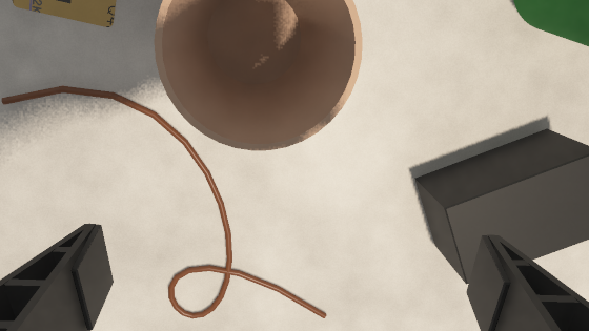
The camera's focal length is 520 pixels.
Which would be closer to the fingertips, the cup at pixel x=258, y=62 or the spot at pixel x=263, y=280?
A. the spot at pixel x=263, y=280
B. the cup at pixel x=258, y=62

B

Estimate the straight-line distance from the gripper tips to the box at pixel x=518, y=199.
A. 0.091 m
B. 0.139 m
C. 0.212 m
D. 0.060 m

C

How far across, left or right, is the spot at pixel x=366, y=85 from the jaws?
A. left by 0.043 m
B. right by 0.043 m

B

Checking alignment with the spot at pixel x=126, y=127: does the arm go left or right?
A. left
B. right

A

